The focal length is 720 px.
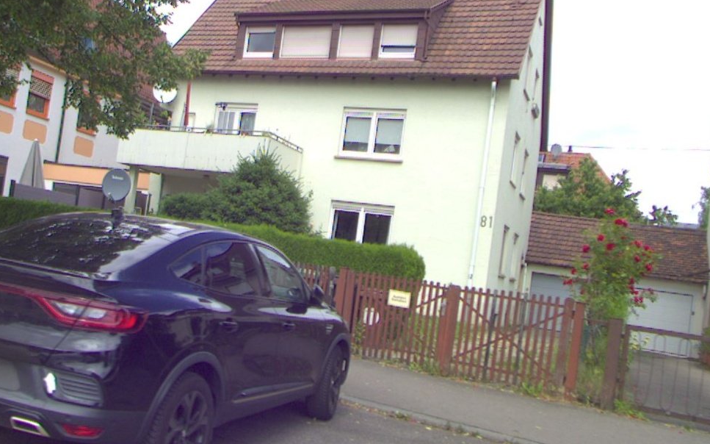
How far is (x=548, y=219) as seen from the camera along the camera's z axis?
31.0m

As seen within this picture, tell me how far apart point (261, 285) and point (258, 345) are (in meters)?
0.45

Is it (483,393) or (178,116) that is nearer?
(483,393)

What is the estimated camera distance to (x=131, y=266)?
3.93m

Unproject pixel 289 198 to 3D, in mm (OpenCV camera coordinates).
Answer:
(-1730, -606, 18757)

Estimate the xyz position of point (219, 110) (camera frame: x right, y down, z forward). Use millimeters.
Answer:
(-4552, -3572, 23848)

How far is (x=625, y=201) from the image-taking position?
36.4m

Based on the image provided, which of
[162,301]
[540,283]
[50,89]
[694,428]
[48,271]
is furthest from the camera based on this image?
[540,283]

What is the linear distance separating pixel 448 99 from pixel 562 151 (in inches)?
1205

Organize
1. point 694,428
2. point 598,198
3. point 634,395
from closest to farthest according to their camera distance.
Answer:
point 694,428 → point 634,395 → point 598,198

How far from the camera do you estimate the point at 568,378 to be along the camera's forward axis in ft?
30.0

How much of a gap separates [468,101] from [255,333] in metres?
16.8

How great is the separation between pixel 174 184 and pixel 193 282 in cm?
2031

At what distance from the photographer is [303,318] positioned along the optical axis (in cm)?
581

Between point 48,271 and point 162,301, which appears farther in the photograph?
point 162,301

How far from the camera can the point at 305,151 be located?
2256 cm

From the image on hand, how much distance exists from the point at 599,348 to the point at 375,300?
3236 mm

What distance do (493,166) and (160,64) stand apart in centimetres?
1111

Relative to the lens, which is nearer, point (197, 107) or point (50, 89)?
point (197, 107)

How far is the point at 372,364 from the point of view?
32.7 feet

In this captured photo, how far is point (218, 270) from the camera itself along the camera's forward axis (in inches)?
181

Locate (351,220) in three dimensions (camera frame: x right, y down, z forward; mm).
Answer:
(-204, -69, 24357)

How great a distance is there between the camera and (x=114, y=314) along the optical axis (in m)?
3.62
